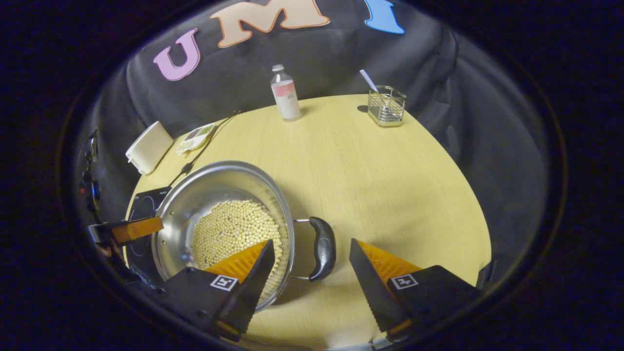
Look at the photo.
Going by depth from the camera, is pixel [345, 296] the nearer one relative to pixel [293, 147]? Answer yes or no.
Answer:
yes
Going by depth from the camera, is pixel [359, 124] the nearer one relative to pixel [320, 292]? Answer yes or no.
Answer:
no
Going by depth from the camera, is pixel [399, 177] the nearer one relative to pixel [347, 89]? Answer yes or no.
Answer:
yes
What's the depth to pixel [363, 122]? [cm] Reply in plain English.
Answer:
Approximately 38.9 cm.
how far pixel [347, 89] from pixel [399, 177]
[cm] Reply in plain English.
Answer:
Around 46.7 cm, point to point.
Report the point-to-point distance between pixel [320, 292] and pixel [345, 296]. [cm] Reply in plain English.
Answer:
Just about 3.6 cm.
